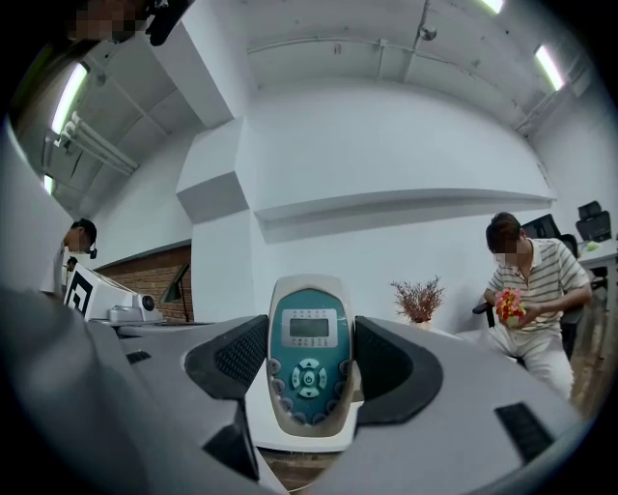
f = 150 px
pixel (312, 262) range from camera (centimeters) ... 82.7
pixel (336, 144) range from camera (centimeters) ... 80.8
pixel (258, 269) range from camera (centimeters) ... 70.8
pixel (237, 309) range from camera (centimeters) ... 61.2
